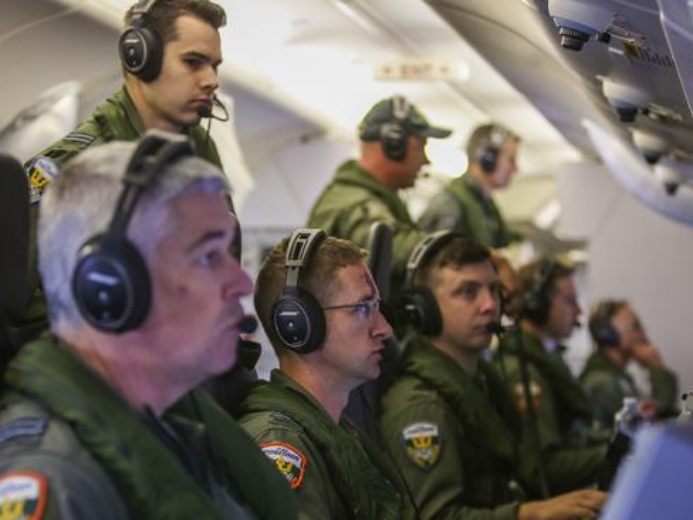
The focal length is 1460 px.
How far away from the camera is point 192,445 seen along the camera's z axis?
2045 mm

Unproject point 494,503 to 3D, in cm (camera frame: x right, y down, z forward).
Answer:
(41, 67, 400)

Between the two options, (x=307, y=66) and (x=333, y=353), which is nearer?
(x=333, y=353)

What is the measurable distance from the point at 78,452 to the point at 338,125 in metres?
9.24

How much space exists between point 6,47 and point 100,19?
44cm

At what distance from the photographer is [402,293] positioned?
4.08 m

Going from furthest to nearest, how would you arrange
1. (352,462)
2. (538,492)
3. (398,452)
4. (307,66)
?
(307,66)
(538,492)
(398,452)
(352,462)

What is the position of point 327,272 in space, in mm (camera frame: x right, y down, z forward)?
(-40, 25, 3068)

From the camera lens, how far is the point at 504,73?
5.98 meters

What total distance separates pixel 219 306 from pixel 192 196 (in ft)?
0.47

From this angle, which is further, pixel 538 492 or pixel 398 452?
pixel 538 492

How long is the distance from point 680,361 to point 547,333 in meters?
2.29

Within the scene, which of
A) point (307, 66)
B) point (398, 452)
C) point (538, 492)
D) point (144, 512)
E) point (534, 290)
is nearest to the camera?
point (144, 512)

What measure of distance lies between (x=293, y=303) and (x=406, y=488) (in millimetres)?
467

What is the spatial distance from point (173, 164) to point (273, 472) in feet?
1.90

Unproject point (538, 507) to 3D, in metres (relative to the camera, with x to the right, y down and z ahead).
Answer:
(0.48, 0.61, 3.59)

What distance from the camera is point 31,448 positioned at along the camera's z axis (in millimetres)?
1722

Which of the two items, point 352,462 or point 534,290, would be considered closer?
point 352,462

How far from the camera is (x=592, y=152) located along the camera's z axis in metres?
8.71

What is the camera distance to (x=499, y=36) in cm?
472

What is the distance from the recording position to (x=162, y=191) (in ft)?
5.94

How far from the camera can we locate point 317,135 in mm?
11024

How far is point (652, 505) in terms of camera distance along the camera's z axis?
150 centimetres
